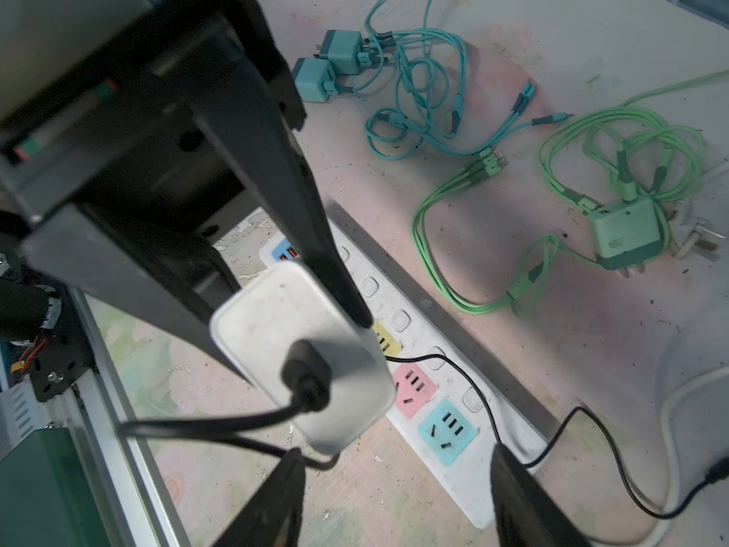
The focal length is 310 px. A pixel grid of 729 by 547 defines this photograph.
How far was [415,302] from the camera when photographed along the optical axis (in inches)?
11.70

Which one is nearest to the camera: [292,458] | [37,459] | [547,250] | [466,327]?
[292,458]

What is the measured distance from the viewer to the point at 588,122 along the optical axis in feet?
0.971

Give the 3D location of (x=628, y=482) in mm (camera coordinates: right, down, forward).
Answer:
(201, 149, 210)

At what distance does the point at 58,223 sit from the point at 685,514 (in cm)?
37.3

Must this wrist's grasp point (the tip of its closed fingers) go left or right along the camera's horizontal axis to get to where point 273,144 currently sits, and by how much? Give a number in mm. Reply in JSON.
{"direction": "left", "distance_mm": 33}

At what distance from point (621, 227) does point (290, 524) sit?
28.2cm

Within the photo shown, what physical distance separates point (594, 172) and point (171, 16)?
33.8cm

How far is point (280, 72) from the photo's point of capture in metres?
0.110

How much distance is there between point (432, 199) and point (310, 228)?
24.7 cm

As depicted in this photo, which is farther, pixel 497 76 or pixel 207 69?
pixel 497 76

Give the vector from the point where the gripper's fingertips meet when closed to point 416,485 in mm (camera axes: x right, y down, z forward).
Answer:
(37, 114, 160)

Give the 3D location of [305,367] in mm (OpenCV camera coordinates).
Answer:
(-14, 22, 78)

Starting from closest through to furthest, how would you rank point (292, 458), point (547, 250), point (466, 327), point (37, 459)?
point (292, 458) → point (547, 250) → point (466, 327) → point (37, 459)

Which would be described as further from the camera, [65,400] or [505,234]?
[65,400]

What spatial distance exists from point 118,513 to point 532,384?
0.418 meters

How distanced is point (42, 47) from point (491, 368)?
288 mm

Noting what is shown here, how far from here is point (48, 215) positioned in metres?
0.087

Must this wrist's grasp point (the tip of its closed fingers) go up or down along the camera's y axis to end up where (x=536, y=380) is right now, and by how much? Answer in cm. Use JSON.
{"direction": "down", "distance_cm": 3.2}

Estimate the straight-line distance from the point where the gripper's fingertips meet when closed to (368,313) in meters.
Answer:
0.045

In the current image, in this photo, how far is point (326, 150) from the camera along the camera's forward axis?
0.383m

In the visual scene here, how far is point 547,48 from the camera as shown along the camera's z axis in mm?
339

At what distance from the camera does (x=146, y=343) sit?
1.223ft

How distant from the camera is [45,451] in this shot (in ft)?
1.079

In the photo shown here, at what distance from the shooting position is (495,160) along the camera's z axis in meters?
0.312

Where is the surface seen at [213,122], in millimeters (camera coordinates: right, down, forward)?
(-40, -38, 89)

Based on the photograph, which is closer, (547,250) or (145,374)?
(547,250)
